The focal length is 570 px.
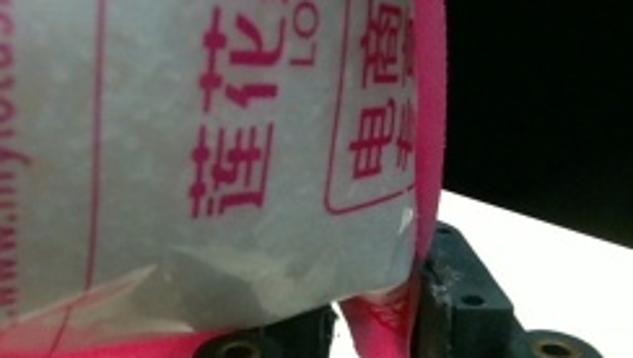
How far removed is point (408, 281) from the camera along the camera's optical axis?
88 mm

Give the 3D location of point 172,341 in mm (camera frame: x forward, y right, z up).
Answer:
(72, -19, -21)

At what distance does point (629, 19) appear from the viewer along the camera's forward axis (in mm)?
404

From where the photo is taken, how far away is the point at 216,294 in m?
0.069

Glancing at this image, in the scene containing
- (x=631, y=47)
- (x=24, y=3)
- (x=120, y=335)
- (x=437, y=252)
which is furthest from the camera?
(x=631, y=47)

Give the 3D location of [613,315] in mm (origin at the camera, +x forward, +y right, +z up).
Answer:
(243, 131, -60)

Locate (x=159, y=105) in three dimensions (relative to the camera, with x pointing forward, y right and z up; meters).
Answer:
(0.054, -0.015, 0.007)

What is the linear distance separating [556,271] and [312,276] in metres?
0.230

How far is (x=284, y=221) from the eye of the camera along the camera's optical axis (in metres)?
0.069

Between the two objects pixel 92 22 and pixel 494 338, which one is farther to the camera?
pixel 494 338

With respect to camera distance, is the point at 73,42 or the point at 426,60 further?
the point at 426,60

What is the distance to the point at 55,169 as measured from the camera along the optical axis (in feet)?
0.169

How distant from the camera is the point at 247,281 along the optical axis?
7.0 cm

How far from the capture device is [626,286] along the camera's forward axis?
0.255 m

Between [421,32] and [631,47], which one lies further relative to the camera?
[631,47]

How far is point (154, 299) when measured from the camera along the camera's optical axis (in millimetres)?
65

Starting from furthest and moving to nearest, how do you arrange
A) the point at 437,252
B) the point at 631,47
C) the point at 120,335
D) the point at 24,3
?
the point at 631,47 > the point at 437,252 > the point at 120,335 > the point at 24,3

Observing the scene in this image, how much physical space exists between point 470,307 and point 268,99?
0.038 metres

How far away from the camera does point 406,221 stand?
0.081 meters

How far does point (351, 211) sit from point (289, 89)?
0.066ft

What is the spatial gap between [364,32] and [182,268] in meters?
0.034

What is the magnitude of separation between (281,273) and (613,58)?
1.386ft

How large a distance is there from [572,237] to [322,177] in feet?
0.844
